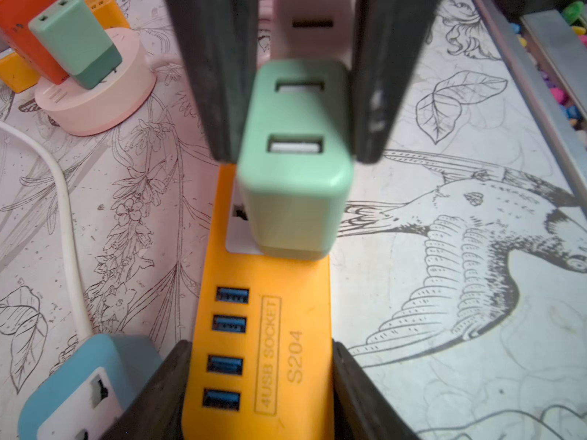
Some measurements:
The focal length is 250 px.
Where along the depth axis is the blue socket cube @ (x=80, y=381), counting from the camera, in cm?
9.0cm
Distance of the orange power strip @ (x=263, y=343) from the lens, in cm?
8.0cm
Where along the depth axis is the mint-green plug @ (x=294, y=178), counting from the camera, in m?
0.055m
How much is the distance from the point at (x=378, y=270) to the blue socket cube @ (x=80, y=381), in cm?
14.1cm
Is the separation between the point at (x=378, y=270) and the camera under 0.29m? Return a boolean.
true
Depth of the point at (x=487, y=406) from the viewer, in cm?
11.2cm
